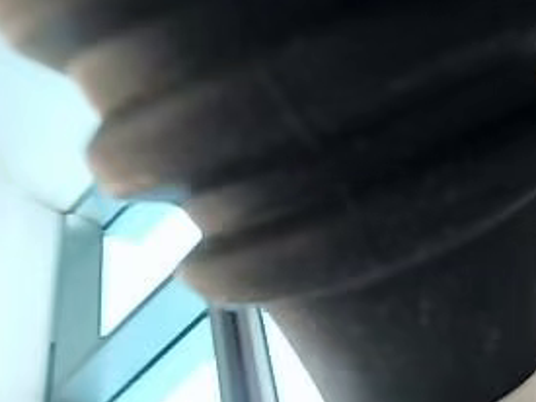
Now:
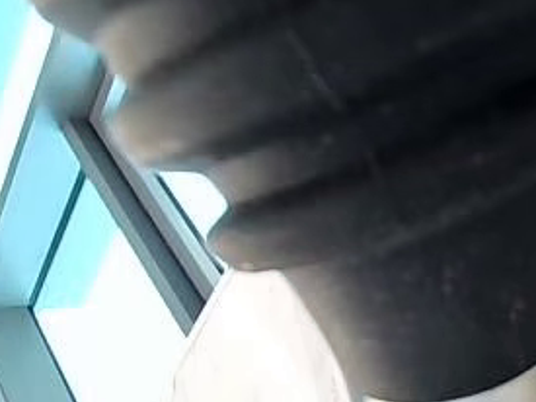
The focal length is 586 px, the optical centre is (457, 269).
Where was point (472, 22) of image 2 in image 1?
on the gripper
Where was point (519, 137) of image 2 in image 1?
on the gripper
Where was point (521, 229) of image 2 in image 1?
on the gripper
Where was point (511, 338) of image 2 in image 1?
on the gripper
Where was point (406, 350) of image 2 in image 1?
on the gripper
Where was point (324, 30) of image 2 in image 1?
on the gripper
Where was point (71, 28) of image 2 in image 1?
on the gripper
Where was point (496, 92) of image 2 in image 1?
on the gripper
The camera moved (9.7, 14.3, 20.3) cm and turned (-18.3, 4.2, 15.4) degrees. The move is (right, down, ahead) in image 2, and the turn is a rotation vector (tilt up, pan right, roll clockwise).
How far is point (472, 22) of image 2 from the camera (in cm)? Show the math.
Same point in image 1: it moves with the camera, so can't triangulate
Depth by eye ≈ 5.3 cm
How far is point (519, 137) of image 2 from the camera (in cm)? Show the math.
Same point in image 1: it moves with the camera, so can't triangulate
Depth by eye ≈ 5.7 cm
